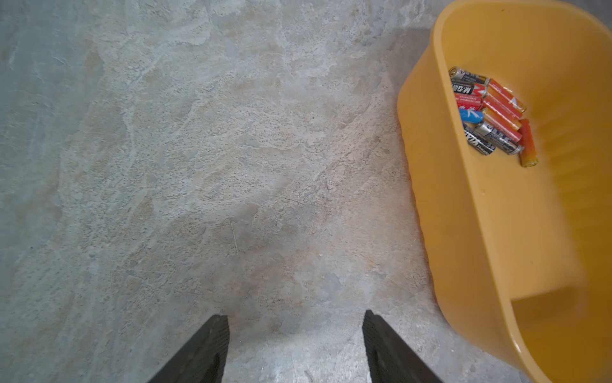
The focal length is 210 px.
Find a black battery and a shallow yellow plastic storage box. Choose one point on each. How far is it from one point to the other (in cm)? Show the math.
Black battery: pixel (485, 131), depth ~ 19.7 cm
Shallow yellow plastic storage box: pixel (517, 226), depth ~ 18.7 cm
Offset in the image plane ~ 8.3 cm
Depth offset = 19.7 - 18.7 = 1.0 cm
Total distance = sqrt(offset in the image plane**2 + depth offset**2) = sqrt(8.3**2 + 1.0**2) = 8.4 cm
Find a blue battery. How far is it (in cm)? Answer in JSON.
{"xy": [470, 116], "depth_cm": 19.7}
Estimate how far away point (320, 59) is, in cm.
20.2
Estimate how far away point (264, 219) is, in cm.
16.3
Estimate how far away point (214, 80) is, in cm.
18.3
